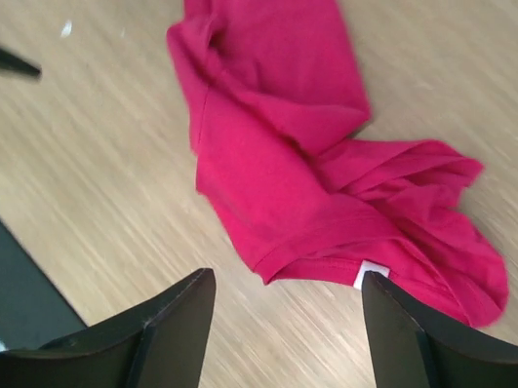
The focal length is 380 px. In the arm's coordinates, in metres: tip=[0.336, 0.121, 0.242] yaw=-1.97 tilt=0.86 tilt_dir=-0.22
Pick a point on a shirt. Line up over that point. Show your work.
Shirt: at (301, 175)
Where the gripper would land: (331, 248)
Offset right in the picture ≈ -0.025 m
Offset up in the picture ≈ 0.062 m
Picture right, in the arm's axes = (cos(yaw), sin(yaw)) = (cos(-1.97), sin(-1.97)) = (-0.389, -0.921)
Picture up, in the arm's axes = (-sin(yaw), cos(yaw)) = (0.921, -0.389)
Move = offset right * picture right + offset up * picture up = -0.025 * (-0.389, -0.921) + 0.062 * (0.921, -0.389) = (0.067, -0.001) m
New position = tip + move = (0.336, 0.121) + (0.067, -0.001) = (0.403, 0.120) m
Length of the move = sqrt(0.067^2 + (-0.001)^2) = 0.067 m
Lined up to begin with (within 0.02 m)? 0.067 >= 0.02, so no
